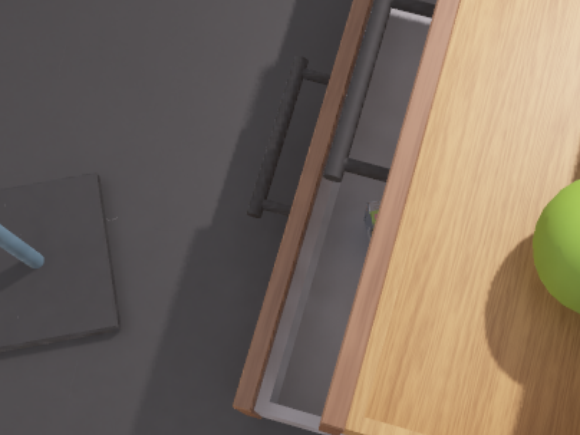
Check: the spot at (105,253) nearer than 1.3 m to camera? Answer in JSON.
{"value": true}
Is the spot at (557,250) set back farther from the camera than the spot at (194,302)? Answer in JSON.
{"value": false}
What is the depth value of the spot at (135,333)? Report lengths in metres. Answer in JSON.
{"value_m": 0.694}
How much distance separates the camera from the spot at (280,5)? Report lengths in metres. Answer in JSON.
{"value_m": 0.763}
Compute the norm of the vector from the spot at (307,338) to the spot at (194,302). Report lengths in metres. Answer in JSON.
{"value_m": 0.096}
